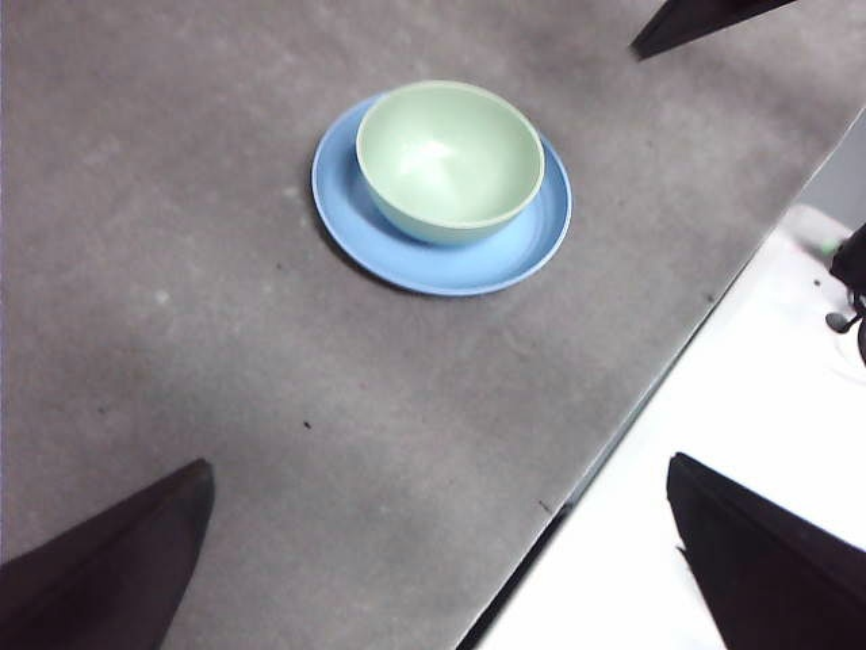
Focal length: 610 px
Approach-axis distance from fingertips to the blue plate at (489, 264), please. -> about 13.6 inches
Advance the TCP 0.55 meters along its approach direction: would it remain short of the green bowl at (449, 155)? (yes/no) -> no
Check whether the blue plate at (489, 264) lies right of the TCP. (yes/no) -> yes
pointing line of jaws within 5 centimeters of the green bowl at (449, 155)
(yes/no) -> yes
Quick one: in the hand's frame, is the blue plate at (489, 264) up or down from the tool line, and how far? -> down: 1.9 inches
